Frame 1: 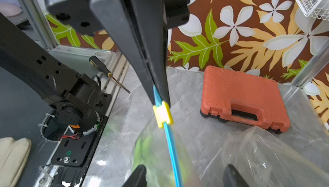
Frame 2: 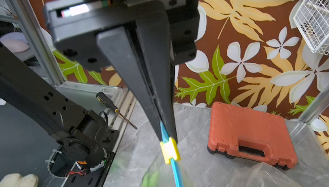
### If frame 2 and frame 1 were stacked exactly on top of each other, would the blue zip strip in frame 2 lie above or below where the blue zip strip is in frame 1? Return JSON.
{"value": "below"}

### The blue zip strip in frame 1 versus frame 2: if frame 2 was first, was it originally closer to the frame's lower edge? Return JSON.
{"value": "yes"}

